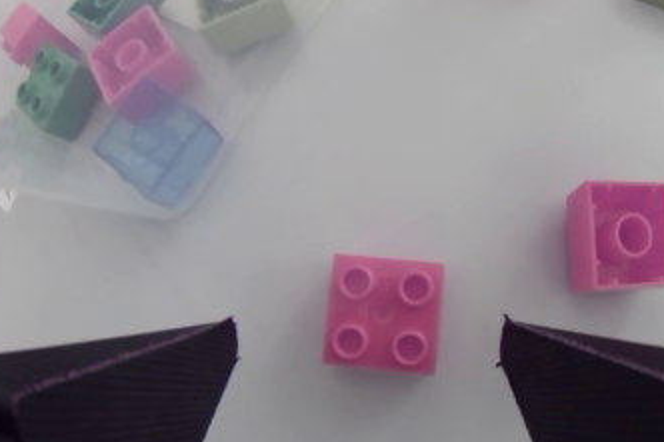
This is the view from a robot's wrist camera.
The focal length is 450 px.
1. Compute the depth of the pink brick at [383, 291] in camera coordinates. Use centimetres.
12.2 centimetres
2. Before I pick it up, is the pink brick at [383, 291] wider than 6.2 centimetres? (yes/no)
no
